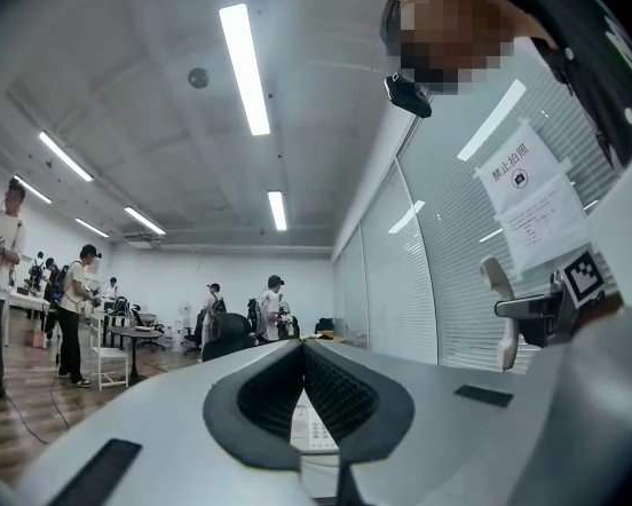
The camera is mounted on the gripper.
Query: is point (403, 266) further away than 50 cm from cam
A. Yes
B. No
Result: A.
Query: Depth reading at point (361, 214)?
A. 596 cm
B. 362 cm
C. 219 cm
D. 133 cm
Result: C.
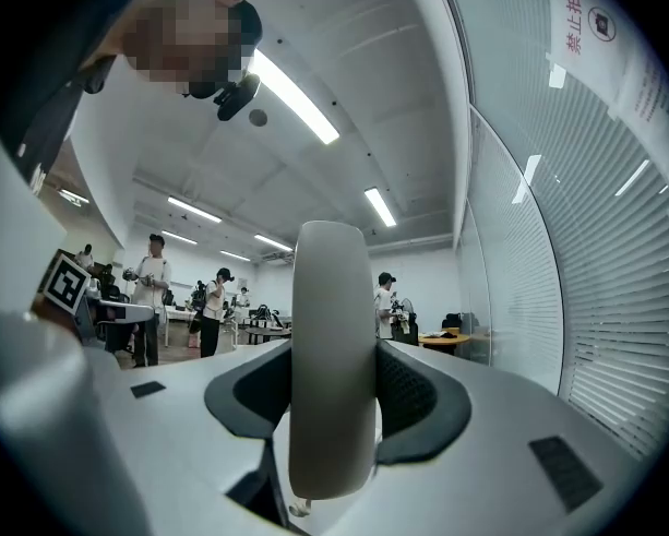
Query: is point (456, 278) further away than 150 cm from cam
A. Yes
B. No
Result: A.
Query: Depth reading at point (313, 161)?
A. 571 cm
B. 266 cm
Result: B.
